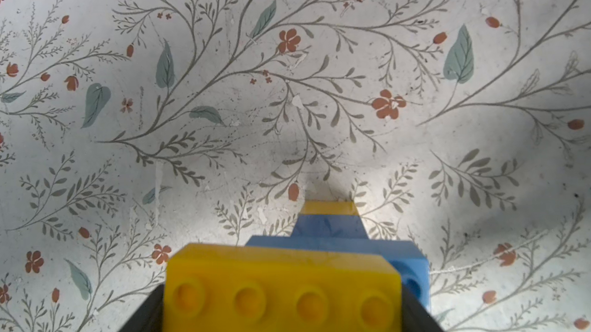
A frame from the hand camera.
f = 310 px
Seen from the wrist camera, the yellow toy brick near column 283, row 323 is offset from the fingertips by 2 millimeters right.
